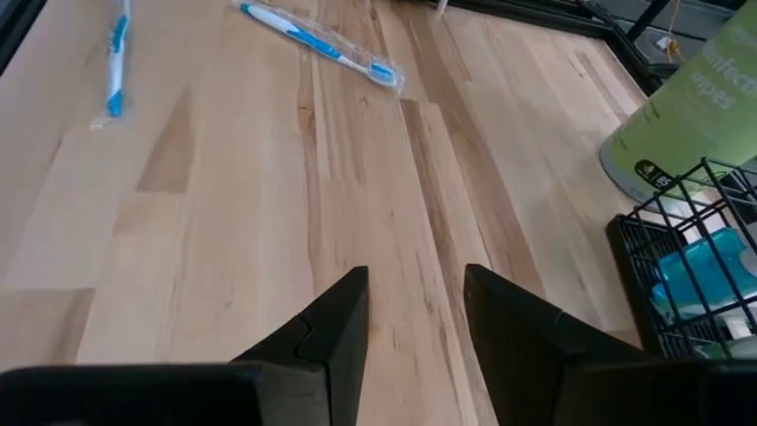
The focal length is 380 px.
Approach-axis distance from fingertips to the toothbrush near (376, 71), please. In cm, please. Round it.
34 cm
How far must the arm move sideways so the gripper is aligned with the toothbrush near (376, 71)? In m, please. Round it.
Left 0.02 m
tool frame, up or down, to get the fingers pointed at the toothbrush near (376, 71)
Up
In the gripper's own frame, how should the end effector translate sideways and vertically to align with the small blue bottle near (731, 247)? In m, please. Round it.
Right 0.24 m; down 0.06 m
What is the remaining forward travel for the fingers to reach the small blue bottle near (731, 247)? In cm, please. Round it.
15 cm
